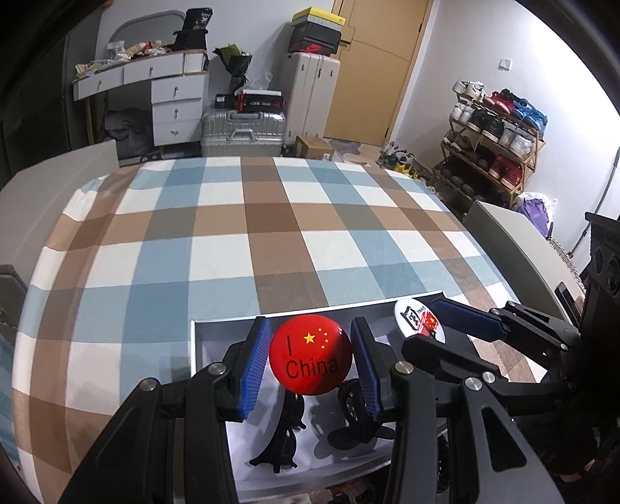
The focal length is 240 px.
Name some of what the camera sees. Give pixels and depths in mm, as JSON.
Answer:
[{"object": "round red badge", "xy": [311, 355], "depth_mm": 106}, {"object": "open white box", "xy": [217, 324], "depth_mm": 121}, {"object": "shoe rack", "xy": [492, 151], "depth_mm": 1046}]

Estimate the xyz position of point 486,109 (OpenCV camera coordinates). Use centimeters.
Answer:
(108.0, -95.3, 91.9)

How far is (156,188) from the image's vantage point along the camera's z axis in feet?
0.972

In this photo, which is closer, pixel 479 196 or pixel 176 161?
pixel 176 161

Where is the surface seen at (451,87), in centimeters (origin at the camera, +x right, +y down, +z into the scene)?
(117.9, -148.1, 130.7)

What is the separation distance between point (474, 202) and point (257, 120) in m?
1.133

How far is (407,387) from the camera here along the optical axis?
66 mm

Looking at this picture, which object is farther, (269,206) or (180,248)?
(269,206)

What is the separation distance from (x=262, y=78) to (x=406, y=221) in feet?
4.843

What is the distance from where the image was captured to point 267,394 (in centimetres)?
15.1

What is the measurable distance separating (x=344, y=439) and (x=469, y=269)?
30.8 centimetres

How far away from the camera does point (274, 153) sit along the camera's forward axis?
1.277 metres

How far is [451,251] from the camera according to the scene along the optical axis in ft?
1.084

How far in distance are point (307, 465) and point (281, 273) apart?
17.4 centimetres

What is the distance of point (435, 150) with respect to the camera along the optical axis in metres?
1.682

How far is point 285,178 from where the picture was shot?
1.227 feet

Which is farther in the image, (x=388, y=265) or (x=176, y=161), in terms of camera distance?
(x=176, y=161)

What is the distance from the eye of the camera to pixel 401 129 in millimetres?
2017
